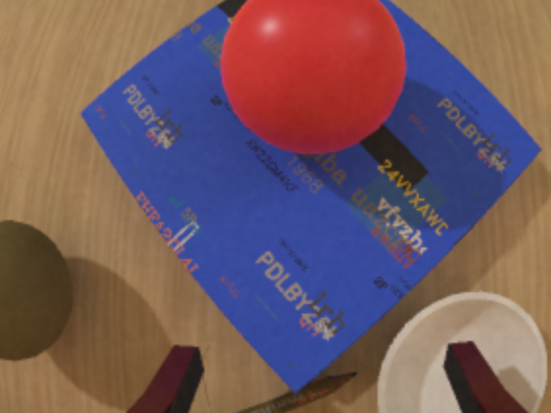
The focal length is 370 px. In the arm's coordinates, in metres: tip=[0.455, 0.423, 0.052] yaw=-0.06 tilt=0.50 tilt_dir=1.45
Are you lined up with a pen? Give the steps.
Pen: pixel (261, 412)
Where the gripper would land: (322, 353)
Error right in the picture ≈ -0.027 m
Error up in the picture ≈ -0.031 m
Picture right, in the arm's axes = (cos(yaw), sin(yaw)) = (cos(-0.06), sin(-0.06)) = (0.998, -0.060)
Picture up, in the arm's axes = (-sin(yaw), cos(yaw)) = (0.060, 0.998)
Move = error right × picture right + error up × picture up = -0.027 × (0.998, -0.060) + (-0.031) × (0.060, 0.998) = (-0.029, -0.029) m
Goal = tip + move = (0.455, 0.423) + (-0.029, -0.029) = (0.426, 0.394) m
Distance to move = √((-0.029)² + (-0.029)²) = 0.041 m
Lined up (within 0.02 m)? 0.041 ≥ 0.02, so no
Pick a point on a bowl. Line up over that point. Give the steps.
Bowl: pixel (427, 388)
Where the gripper would land: (322, 353)
Error right in the picture ≈ 0.051 m
Error up in the picture ≈ -0.024 m
Picture right, in the arm's axes = (cos(yaw), sin(yaw)) = (cos(-0.06), sin(-0.06)) = (0.998, -0.060)
Picture up, in the arm's axes = (-sin(yaw), cos(yaw)) = (0.060, 0.998)
Move = error right × picture right + error up × picture up = 0.051 × (0.998, -0.060) + (-0.024) × (0.060, 0.998) = (0.049, -0.027) m
Goal = tip + move = (0.455, 0.423) + (0.049, -0.027) = (0.504, 0.396) m
Distance to move = √(0.049² + (-0.027)²) = 0.056 m
Lined up before the move (within 0.02 m)? 0.056 ≥ 0.02, so no
